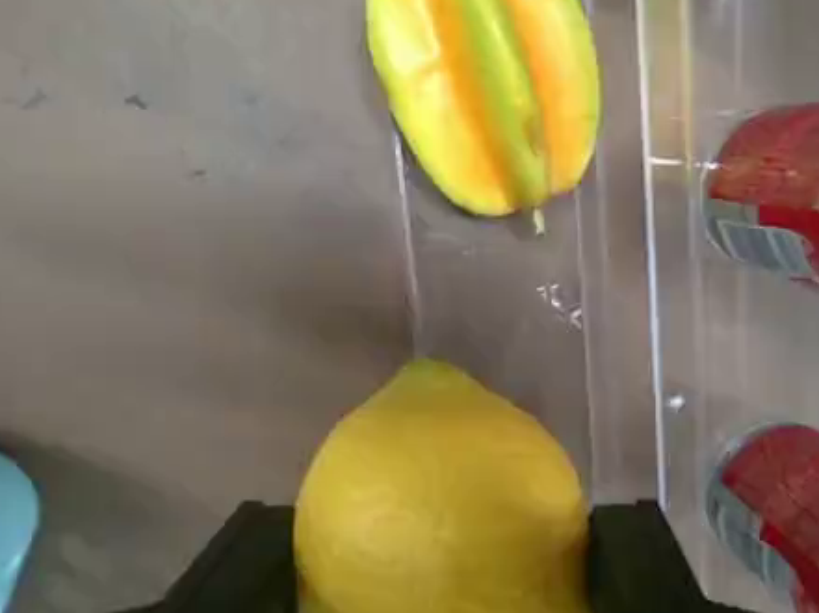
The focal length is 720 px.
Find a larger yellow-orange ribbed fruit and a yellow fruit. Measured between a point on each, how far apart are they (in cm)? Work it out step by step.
Larger yellow-orange ribbed fruit: pixel (483, 52), depth: about 21.6 cm
Yellow fruit: pixel (442, 556), depth: about 11.7 cm
Offset across the image: about 11.5 cm
Depth offset = 21.6 - 11.7 = 9.9 cm
Total distance = sqrt(offset across the image^2 + depth offset^2) = sqrt(11.5^2 + 9.9^2) = 15.2 cm
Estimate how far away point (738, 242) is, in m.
0.208
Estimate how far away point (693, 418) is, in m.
0.326
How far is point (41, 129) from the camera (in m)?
0.252
